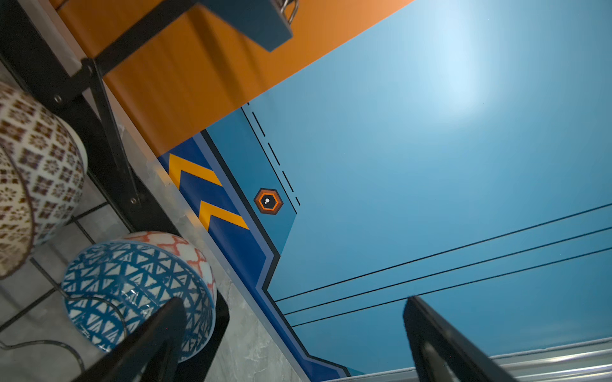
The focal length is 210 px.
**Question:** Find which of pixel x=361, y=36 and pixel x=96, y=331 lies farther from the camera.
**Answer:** pixel x=361, y=36

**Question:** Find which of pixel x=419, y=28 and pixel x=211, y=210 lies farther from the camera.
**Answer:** pixel x=211, y=210

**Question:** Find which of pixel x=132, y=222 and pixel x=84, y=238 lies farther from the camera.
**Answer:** pixel x=132, y=222

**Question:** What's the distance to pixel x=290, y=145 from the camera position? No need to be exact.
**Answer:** 31 centimeters

